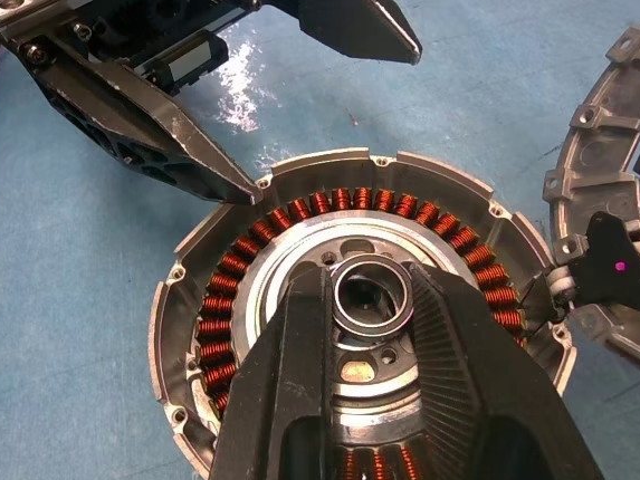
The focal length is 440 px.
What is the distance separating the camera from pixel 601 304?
0.096m

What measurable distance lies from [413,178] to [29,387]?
0.144 metres

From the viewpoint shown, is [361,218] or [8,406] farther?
[8,406]

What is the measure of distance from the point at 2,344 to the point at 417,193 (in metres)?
0.155

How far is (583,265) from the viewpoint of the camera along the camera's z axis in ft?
0.329

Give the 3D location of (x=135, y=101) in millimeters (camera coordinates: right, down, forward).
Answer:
(-46, -35, 109)

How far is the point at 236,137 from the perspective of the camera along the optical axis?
20.4 cm

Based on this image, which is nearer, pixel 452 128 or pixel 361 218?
pixel 361 218

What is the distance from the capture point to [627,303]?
0.298ft

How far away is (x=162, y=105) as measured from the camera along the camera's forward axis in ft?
0.359

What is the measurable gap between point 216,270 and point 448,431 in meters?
0.069

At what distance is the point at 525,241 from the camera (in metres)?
0.119

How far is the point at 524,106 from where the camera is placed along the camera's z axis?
206mm

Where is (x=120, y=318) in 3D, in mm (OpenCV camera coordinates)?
(-72, 28, 158)

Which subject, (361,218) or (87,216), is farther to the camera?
(87,216)

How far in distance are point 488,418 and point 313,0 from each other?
144 millimetres

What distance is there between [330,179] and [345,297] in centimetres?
3.9

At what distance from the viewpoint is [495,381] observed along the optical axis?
0.062 meters

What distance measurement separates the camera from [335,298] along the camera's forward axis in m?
0.099

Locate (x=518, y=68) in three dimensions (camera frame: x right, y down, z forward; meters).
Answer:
(0.103, -0.089, 0.225)

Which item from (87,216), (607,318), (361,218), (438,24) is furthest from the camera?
(438,24)

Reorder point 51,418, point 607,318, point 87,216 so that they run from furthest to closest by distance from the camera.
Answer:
point 87,216 → point 51,418 → point 607,318

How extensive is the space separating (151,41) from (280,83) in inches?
3.32
